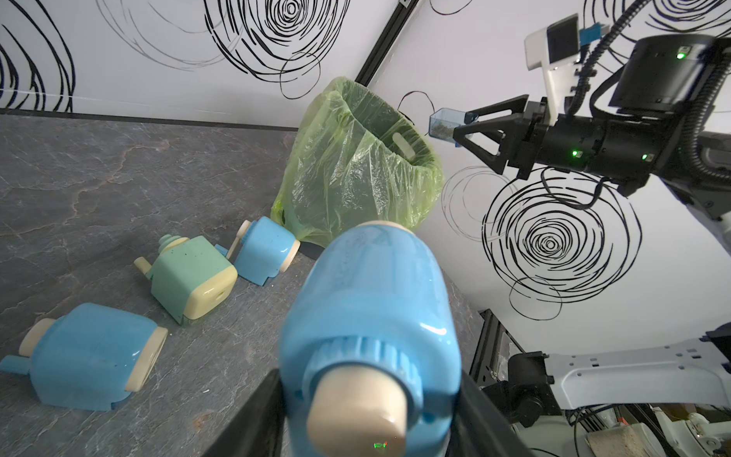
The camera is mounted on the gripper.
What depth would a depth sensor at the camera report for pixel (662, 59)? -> 9.8 inches
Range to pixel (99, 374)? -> 7.5 inches
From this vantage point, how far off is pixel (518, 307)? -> 28.6 inches
